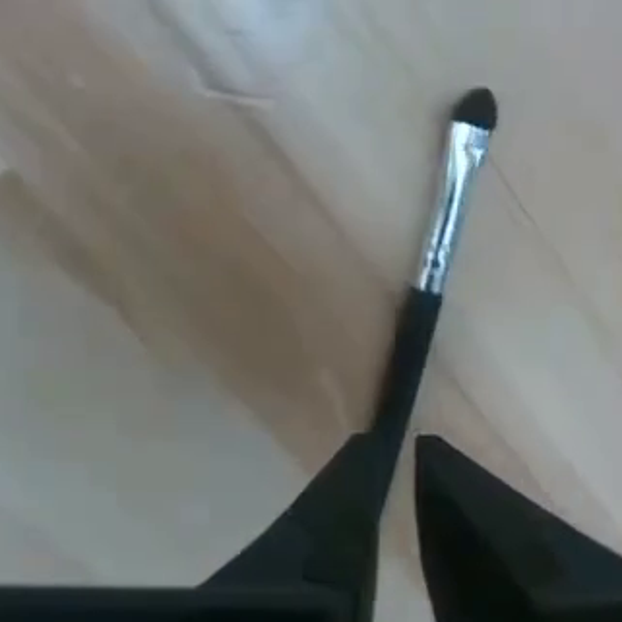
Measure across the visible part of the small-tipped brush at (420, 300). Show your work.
Actual size ≈ 6.7 cm
Edges: (381, 436), (482, 88)
Apparent size = sqrt((482 - 381)^2 + (436 - 88)^2) = 362 px
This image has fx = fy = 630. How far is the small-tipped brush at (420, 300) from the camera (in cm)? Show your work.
Distance from the camera = focal length * actual size / apparent size = 630 * 6.7 / 362 = 11.7 cm
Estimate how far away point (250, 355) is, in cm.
11.6
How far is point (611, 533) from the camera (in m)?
0.146
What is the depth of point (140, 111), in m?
0.101
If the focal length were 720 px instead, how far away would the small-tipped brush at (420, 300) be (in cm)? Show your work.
Distance from the camera = focal length * actual size / apparent size = 720 * 6.7 / 362 = 13.3 cm
